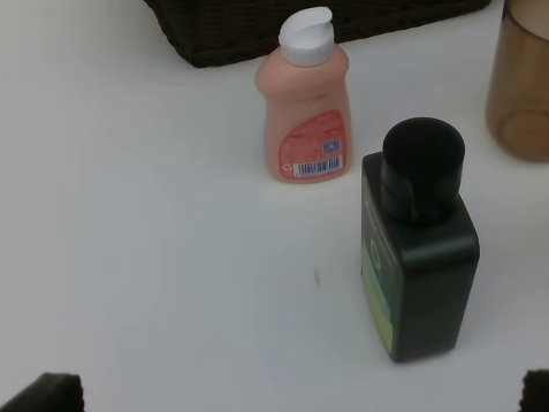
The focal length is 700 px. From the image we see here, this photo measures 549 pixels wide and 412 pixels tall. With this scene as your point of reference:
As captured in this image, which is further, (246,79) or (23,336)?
(246,79)

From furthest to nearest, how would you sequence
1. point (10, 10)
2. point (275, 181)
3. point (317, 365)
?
point (10, 10)
point (275, 181)
point (317, 365)

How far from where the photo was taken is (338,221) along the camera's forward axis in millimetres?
436

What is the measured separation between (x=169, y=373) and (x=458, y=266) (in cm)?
17.6

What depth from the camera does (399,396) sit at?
1.202 feet

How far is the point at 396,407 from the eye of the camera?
36.3 centimetres

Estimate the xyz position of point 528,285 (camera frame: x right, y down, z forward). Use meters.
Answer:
(0.145, 0.046, 0.399)

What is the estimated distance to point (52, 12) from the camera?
57.1 cm

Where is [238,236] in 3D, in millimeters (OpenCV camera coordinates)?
(-22, 19, 434)

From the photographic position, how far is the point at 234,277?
1.366ft

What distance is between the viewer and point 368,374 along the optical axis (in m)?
0.38

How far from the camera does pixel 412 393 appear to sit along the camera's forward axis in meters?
0.37

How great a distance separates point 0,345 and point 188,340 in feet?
0.35

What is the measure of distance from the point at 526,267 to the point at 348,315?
0.354 ft

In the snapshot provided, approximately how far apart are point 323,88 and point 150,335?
0.17 m

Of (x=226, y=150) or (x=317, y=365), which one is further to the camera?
(x=226, y=150)

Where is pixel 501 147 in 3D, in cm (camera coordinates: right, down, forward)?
(14.8, -3.8, 46.1)

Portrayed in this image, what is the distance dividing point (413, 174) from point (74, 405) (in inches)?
7.39

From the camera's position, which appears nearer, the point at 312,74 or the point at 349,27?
the point at 312,74

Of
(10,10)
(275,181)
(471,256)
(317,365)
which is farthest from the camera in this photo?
(10,10)

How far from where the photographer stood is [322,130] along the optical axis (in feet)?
1.37

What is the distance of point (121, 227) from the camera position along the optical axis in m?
0.44

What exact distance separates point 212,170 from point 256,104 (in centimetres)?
6.6
